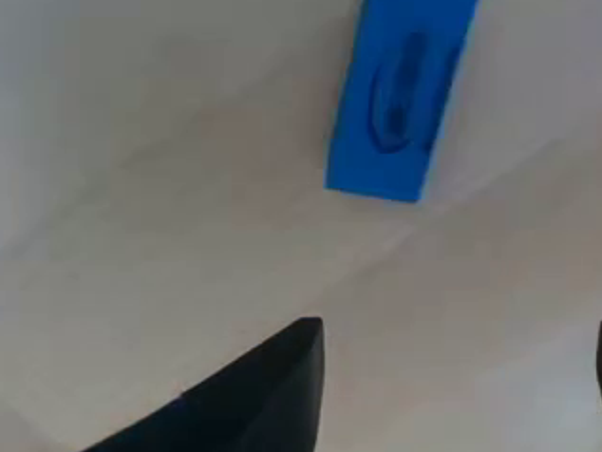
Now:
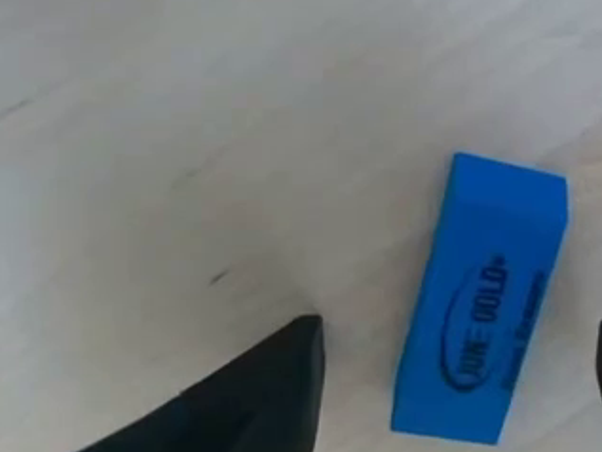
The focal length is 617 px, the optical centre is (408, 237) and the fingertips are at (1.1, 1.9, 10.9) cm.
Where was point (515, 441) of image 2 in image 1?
[434, 200]
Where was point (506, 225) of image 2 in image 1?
[424, 4]
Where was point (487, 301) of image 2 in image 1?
[408, 71]
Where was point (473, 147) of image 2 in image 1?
out of view
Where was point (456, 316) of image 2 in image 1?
[381, 86]
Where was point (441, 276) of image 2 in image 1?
[368, 52]
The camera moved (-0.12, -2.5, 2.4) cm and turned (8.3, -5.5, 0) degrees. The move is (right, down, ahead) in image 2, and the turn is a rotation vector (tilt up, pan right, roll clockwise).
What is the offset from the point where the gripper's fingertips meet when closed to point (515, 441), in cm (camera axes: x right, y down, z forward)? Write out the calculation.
Match in image 1: (434, 200)
Lens distortion: small
Corrected for the turn = (434, 200) rotated by (-8.3, 5.5, 0) degrees = (494, 290)
Parallax in y = 290 - 441 = -151 px
Pixels from centre = 290 - 237 = 53 px
Depth = (focal length × move down - pixels from centre × move ahead) / parallax = (617 × (-2.5) - 53 × 2.4) / (-151) = (-1542.5 - 127.2) / (-151) = -1669.7 / (-151) = 11.1 cm
Right of the camera = (x - centre x) × depth / focal length = (515 - 408) × 11.1 / 617 = 1.9 cm
Down from the camera = (y - centre y) × depth / focal length = (441 - 237) × 11.1 / 617 = 3.7 cm
From the fingertips = (right, down, depth) - fingertips = (1.9, 3.7, 11.1) - (1.1, 1.9, 10.9) = (0.8, 1.8, 0.2) cm
Between the fingers? maybe
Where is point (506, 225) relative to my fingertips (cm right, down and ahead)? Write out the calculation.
Match in image 1: (424, 4)
Lens distortion: small
Corrected for the turn = (424, 4) rotated by (-8.3, 5.5, 0) degrees = (482, 100)
Parallax in y = 100 - 225 = -125 px
Pixels from centre = 100 - 237 = -137 px
Depth = (focal length × move down - pixels from centre × move ahead) / parallax = (617 × (-2.5) - (-137) × 2.4) / (-125) = (-1542.5 - (-328.8)) / (-125) = -1213.7 / (-125) = 9.7 cm
Right of the camera = (x - centre x) × depth / focal length = (506 - 408) × 9.7 / 617 = 1.5 cm
Down from the camera = (y - centre y) × depth / focal length = (225 - 237) × 9.7 / 617 = -0.2 cm
From the fingertips = (right, down, depth) - fingertips = (1.5, -0.2, 9.7) - (1.1, 1.9, 10.9) = (0.4, -2.1, -1.2) cm
Between the fingers? no
